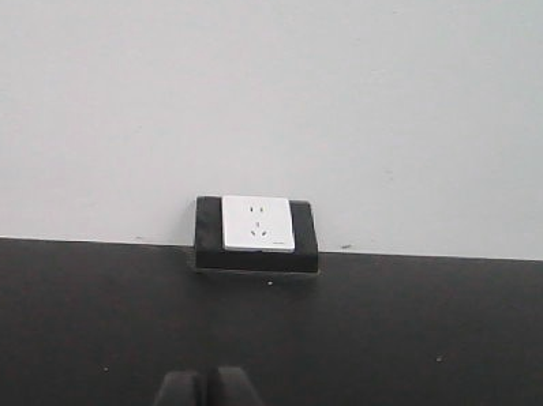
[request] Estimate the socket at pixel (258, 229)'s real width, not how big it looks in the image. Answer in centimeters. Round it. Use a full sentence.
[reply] To grasp the socket at pixel (258, 229), the gripper must open about 8 centimeters.
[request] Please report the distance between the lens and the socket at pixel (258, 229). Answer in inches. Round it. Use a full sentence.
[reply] Relative to the camera, the socket at pixel (258, 229) sits at a depth of 32 inches.
